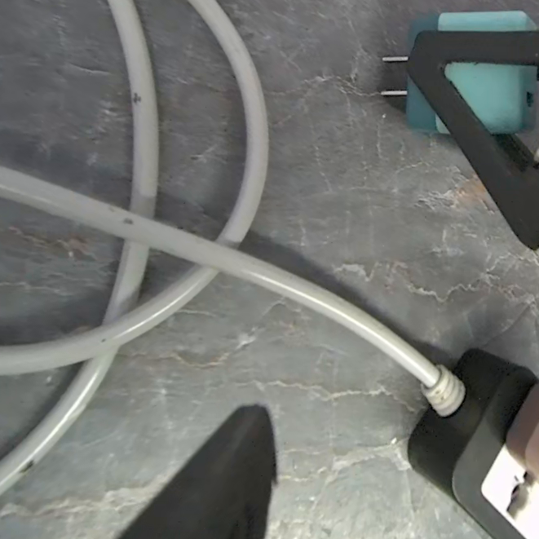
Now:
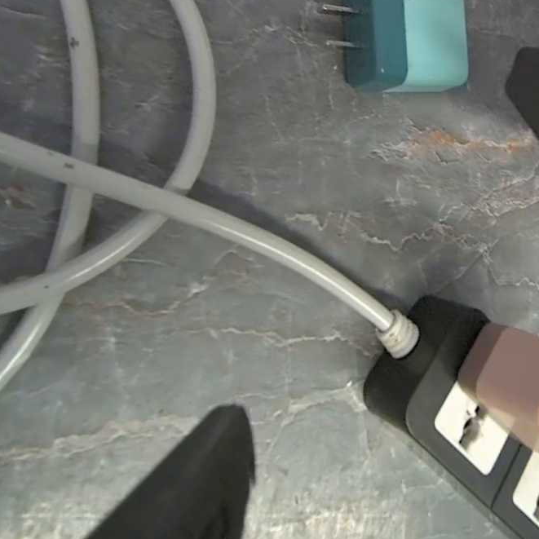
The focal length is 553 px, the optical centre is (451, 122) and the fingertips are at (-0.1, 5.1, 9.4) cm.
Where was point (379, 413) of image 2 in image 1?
[424, 472]
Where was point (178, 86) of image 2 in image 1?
[233, 138]
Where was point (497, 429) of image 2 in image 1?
out of view
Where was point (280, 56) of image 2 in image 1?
[330, 106]
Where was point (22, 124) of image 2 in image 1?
[86, 177]
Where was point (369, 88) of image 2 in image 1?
[417, 136]
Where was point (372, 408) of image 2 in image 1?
[416, 467]
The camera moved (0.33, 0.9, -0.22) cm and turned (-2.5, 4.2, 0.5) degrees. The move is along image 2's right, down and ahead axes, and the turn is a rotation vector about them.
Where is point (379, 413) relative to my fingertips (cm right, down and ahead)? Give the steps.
Match in image 1: (424, 472)
Lens distortion: small
Corrected for the turn = (424, 472) rotated by (2.5, -4.2, -0.5) degrees = (387, 441)
Parallax in y = 441 − 413 = 28 px
Pixels from centre = 441 − 122 = 319 px
Depth = (focal length × move down − pixels from centre × move ahead) ÷ parallax = (553 × 0.9 − 319 × (-0.22)) ÷ 28 = (497.7 − (-70.18)) ÷ 28 = 567.88 ÷ 28 = 20.3 cm
Right of the camera ≈ -2.7 cm
Down from the camera ≈ 10.0 cm
From the fingertips = (right, down, depth) − fingertips = (-2.7, 10.0, 20.3) − (-0.1, 5.1, 9.4) = (-2.6, 4.9, 10.9) cm
Between the fingers? no
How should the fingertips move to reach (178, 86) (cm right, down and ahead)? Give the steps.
Match in image 1: (233, 138)
Lens distortion: small, but non-square pixels can throw off triangulation
Depth ≈ 18.9 cm
Right of the camera = (x − centre x) × depth ÷ focal length = (178 − 451) × 18.9 ÷ 553 = -9.3 cm
Down from the camera = (y − centre y) × depth ÷ focal length = (86 − 122) × 18.9 ÷ 553 = -1.2 cm
From the fingertips = (right, down, depth) − fingertips = (-9.3, -1.2, 18.9) − (-0.1, 5.1, 9.4) = (-9.2, -6.3, 9.5) cm
Between the fingers? no
